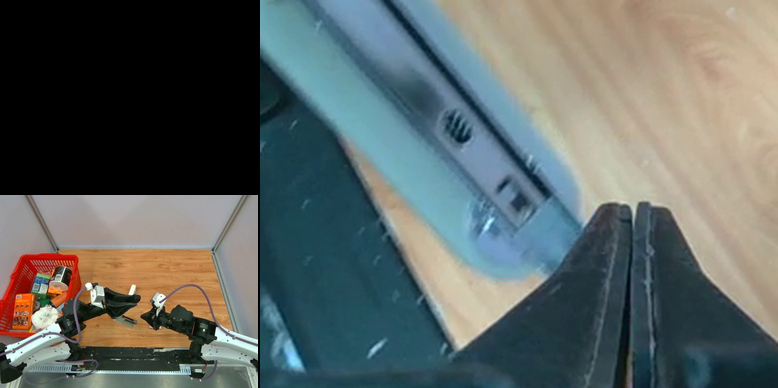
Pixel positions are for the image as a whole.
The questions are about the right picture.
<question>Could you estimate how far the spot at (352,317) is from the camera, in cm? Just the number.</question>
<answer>40.5</answer>
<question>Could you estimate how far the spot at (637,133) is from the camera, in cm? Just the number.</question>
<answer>39.8</answer>
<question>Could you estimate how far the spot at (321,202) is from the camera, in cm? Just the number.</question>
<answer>42.9</answer>
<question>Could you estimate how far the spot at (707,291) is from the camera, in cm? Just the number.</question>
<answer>10.0</answer>
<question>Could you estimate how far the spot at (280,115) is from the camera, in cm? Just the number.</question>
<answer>45.2</answer>
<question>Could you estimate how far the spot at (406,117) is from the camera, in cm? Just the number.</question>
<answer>17.4</answer>
